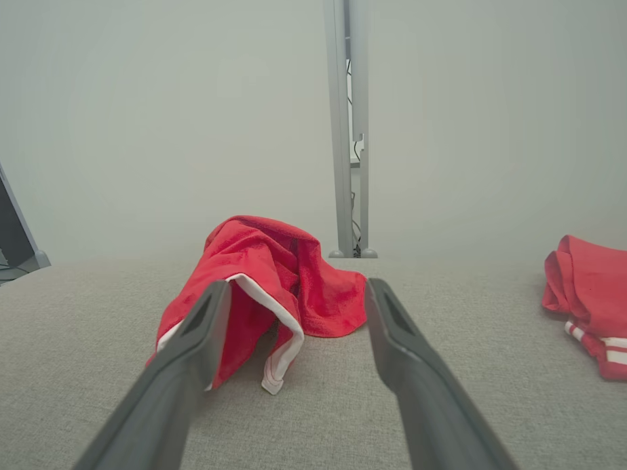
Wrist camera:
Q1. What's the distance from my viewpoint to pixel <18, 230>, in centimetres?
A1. 158.6 centimetres.

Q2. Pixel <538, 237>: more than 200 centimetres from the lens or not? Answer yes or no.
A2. No.

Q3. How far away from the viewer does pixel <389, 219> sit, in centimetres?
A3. 77.3 centimetres.

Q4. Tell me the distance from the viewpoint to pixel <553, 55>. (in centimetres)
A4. 60.1 centimetres.

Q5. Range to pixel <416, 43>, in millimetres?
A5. 638 millimetres.

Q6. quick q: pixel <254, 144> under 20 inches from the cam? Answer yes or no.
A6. No.

